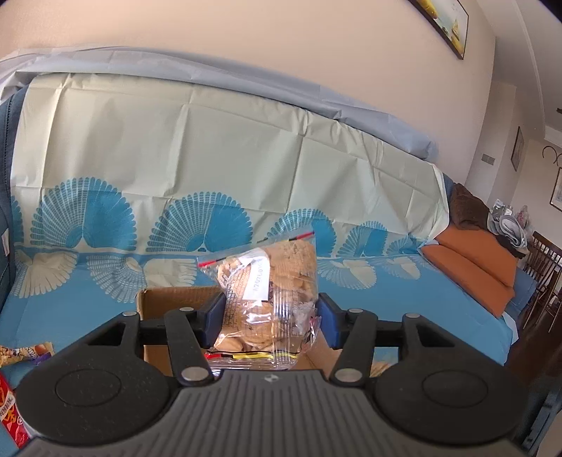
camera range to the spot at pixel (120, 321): 8.0 centimeters
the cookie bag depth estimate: 13.7 centimeters
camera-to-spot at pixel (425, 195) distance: 106.8 centimeters
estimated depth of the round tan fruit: can't see any round tan fruit
